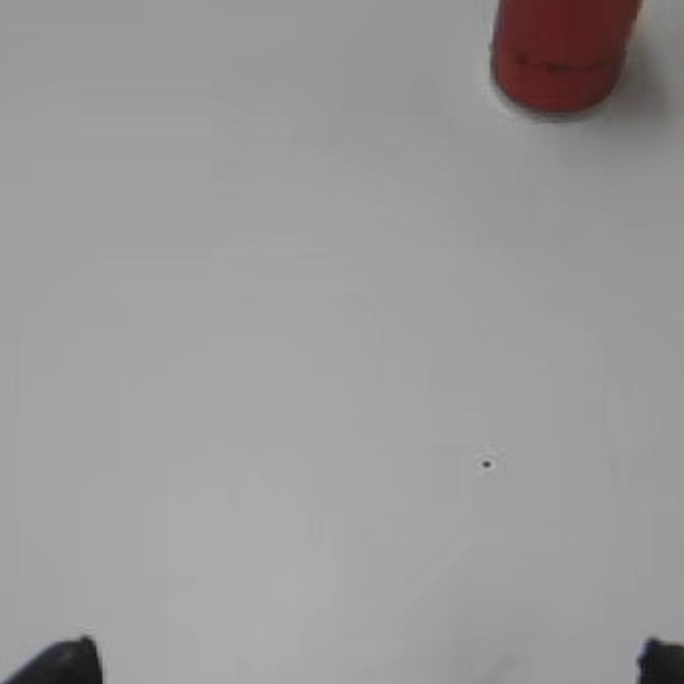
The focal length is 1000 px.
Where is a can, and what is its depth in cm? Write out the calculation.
Pixel: (566, 44)
Endpoints: (492, 51), (625, 51)
Span in pixels = 625 - 492 = 133 px
True span ≈ 5.3 cm
Depth = focal length × true span / span in pixels = 1000 × 5.3 / 133 = 39.8 cm
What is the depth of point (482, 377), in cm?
37.0
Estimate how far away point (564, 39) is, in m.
0.399
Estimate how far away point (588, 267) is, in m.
0.392
